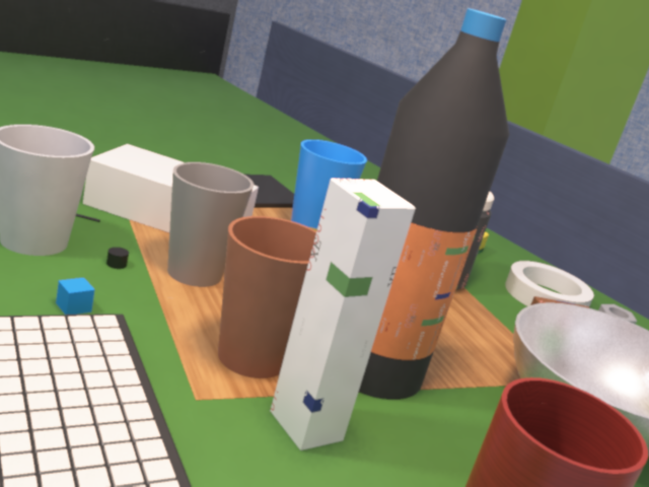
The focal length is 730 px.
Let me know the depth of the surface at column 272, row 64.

about 168.9 centimeters

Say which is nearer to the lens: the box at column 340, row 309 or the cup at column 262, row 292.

the box

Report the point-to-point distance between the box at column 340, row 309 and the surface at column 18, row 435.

about 20.8 centimeters

